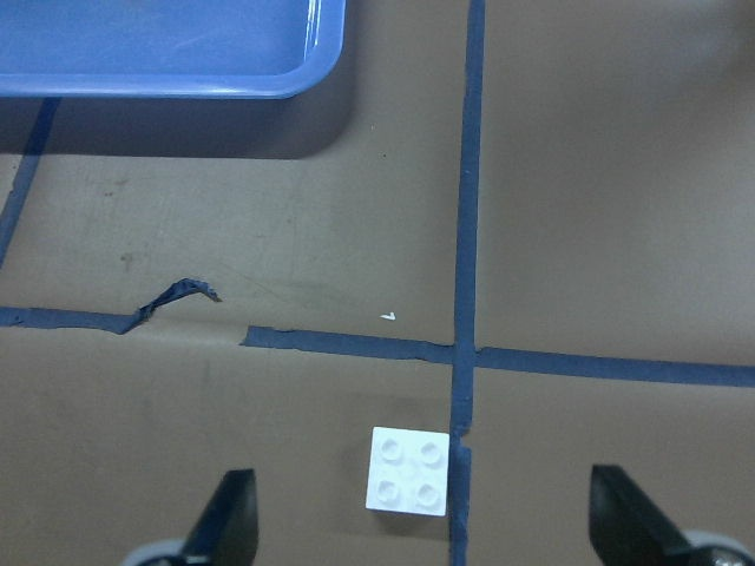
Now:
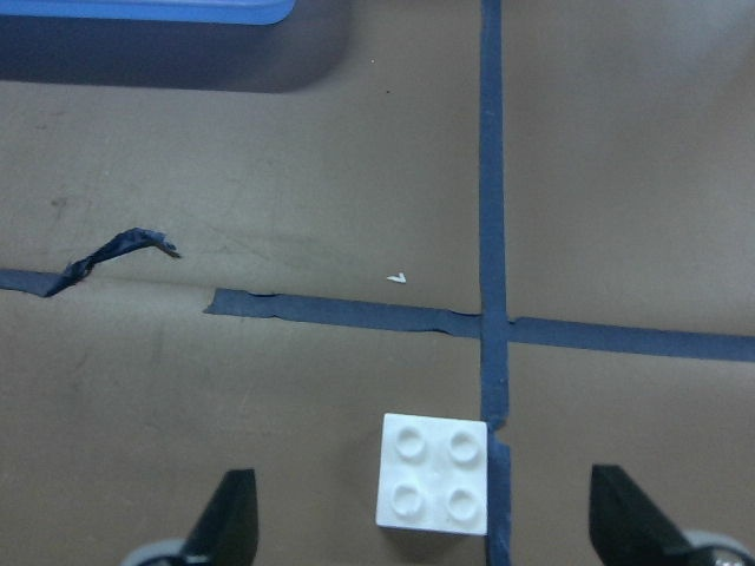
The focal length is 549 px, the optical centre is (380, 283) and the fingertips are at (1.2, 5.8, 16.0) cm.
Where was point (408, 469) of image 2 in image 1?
[389, 468]
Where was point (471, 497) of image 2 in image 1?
[434, 489]
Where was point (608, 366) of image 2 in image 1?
[553, 386]
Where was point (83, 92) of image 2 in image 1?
[139, 163]
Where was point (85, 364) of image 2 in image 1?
[153, 386]
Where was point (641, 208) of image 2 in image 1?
[591, 254]
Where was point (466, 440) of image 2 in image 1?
[433, 447]
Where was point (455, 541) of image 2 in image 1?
[425, 520]
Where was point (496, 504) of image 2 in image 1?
[458, 493]
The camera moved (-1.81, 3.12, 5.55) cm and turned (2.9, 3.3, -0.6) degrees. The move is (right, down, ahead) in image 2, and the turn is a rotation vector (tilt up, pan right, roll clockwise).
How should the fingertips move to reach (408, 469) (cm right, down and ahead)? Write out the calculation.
In image 1: (389, 468)
Lens distortion: small
Without the rotation = (389, 468) rotated by (-2.9, -3.3, 0.6) degrees = (355, 500)
Shift in x = 355 - 408 = -53 px
Pixels from centre = 355 - 380 = -25 px
Depth = (focal length * move right - pixels from centre * move ahead) / shift = (549 * (-1.81) - (-25) * 5.55) / (-53) = (-993.69 - (-138.75)) / (-53) = -854.94 / (-53) = 16.1 cm
Right of the camera = (x - centre x) * depth / focal length = (408 - 380) * 16.1 / 549 = 0.8 cm
Down from the camera = (y - centre y) * depth / focal length = (469 - 283) * 16.1 / 549 = 5.5 cm
Offset = (right, down, depth) - fingertips = (0.8, 5.5, 16.1) - (1.2, 5.8, 16.0) = (-0.4, -0.3, 0.1) cm
If I closed now, would that point be between the fingertips? yes
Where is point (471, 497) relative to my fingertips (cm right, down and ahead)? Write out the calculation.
In image 1: (434, 489)
Lens distortion: small
Without the rotation = (434, 489) rotated by (-2.9, -3.3, 0.6) degrees = (401, 521)
Shift in x = 401 - 471 = -70 px
Pixels from centre = 401 - 380 = 21 px
Depth = (focal length * move right - pixels from centre * move ahead) / shift = (549 * (-1.81) - 21 * 5.55) / (-70) = (-993.69 - 116.55) / (-70) = -1110.24 / (-70) = 15.9 cm
Right of the camera = (x - centre x) * depth / focal length = (471 - 380) * 15.9 / 549 = 2.6 cm
Down from the camera = (y - centre y) * depth / focal length = (497 - 283) * 15.9 / 549 = 6.2 cm
Offset = (right, down, depth) - fingertips = (2.6, 6.2, 15.9) - (1.2, 5.8, 16.0) = (1.4, 0.4, -0.1) cm
If I closed now, would that point be between the fingertips? yes
